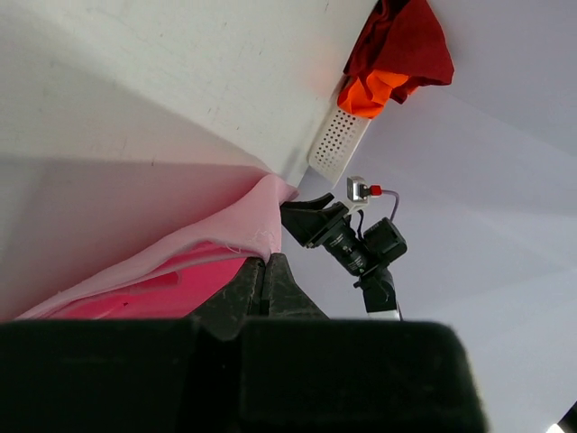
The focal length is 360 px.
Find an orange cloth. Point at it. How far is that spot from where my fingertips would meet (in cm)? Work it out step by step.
Where the fingertips would meet: pixel (268, 259), depth ≈ 14.9 cm
Orange cloth: pixel (365, 95), depth ≈ 70.0 cm
Ahead = object depth - fingertip depth = 70.0 - 14.9 = 55.1 cm
Right of the fingertips ≈ 17.2 cm
Down from the fingertips ≈ -26.4 cm
Total distance = √(ahead² + right² + down²) = √(55.1² + 17.2² + (-26.4)²) = 63.5 cm
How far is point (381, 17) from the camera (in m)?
0.629
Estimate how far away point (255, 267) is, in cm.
12.2
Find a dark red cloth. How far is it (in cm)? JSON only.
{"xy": [401, 40], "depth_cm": 65.4}
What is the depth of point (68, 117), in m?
0.125
